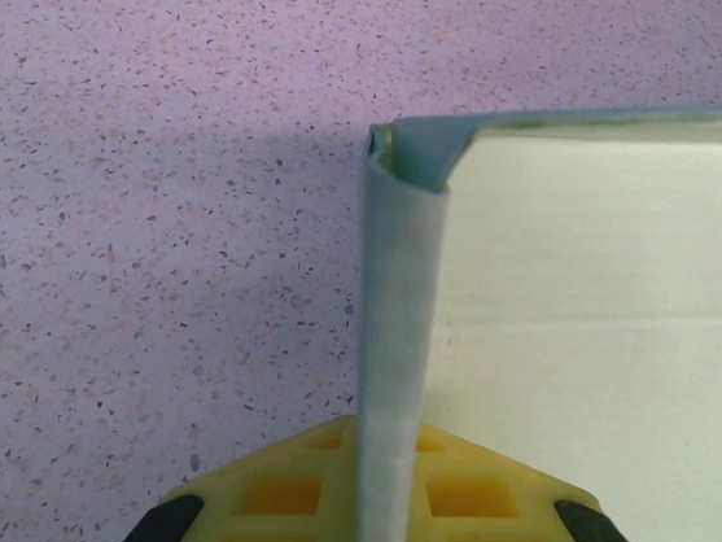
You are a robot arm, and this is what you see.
- Identify whichever of the paper box at <604, 311> and the spot at pixel <166, 164> lies farther from the camera.
- The spot at pixel <166, 164>
- How far is the spot at pixel <555, 83> beyond the spot at pixel <475, 459> as seen from the camera?
- Roughly 24.9 centimetres
- How far does the camera sit from the spot at pixel <695, 84>?
- Roughly 35.3 centimetres
- Tell me how far into the scene the spot at pixel <708, 540> sits, measured from the camera.
- Roughly 11.2 centimetres
- Of the spot at pixel <499, 84> and the spot at pixel <628, 327>, which one is farther from the camera?
- The spot at pixel <499, 84>
- What is the distance between the paper box at <604, 311> and the spot at pixel <555, 83>, measured point to point?
- Roughly 27.8 centimetres
